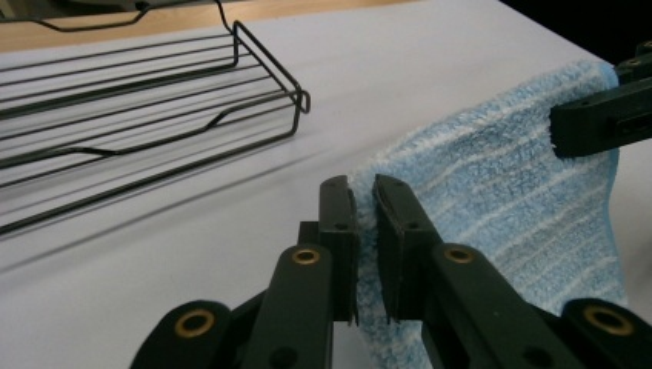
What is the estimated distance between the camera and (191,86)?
11.35 inches

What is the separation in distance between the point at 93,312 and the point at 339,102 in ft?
0.778

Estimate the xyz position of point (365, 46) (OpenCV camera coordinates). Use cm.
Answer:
(4.5, -15.9, 38.4)

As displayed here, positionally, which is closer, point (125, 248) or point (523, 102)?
point (523, 102)

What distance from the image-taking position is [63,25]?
347mm

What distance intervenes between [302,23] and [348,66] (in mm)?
99

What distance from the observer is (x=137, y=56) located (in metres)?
0.303

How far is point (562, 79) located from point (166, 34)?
1.141 ft

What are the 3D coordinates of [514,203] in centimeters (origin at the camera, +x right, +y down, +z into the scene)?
(7.3, 0.7, 12.9)

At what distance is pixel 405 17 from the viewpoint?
0.455 meters

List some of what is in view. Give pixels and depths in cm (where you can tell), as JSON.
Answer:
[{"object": "towel", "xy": [492, 191], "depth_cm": 12.5}, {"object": "wire rack", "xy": [145, 99]}]

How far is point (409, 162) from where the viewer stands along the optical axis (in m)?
0.109

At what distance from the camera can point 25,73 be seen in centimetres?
26.6

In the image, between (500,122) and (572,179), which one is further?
(572,179)

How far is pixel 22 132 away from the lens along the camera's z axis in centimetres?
22.8

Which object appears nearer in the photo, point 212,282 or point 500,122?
point 500,122

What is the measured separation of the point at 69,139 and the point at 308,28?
0.892ft

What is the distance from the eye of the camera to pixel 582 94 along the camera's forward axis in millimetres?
122
